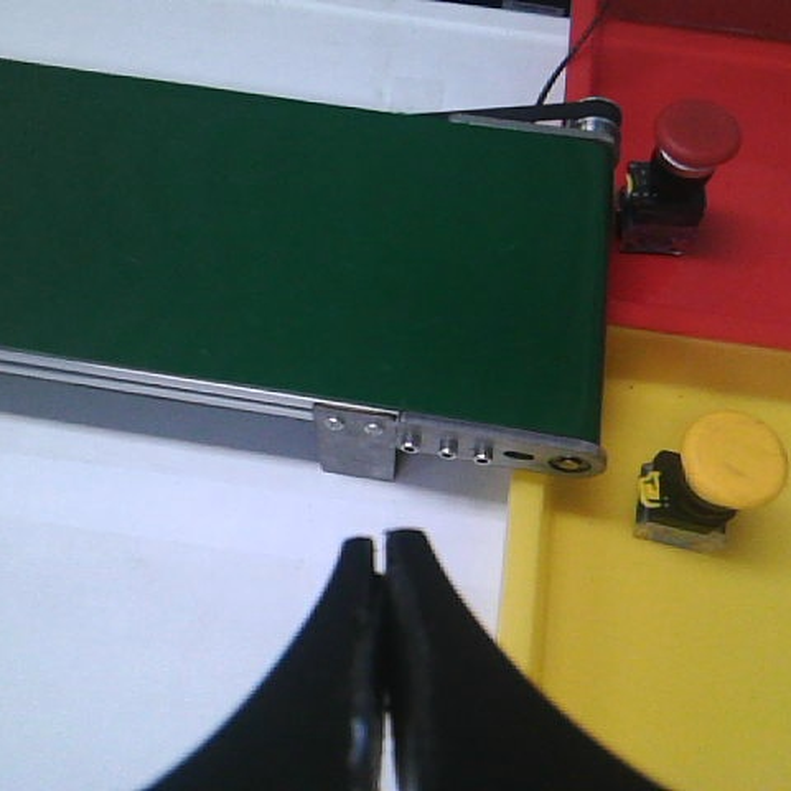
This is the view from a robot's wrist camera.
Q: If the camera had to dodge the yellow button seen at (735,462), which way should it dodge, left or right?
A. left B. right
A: A.
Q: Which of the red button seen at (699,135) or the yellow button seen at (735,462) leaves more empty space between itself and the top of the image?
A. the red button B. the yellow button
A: B.
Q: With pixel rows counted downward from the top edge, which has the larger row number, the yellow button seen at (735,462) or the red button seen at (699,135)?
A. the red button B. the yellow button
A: B.
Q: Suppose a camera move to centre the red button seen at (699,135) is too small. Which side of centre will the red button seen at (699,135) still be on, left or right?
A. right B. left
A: A.
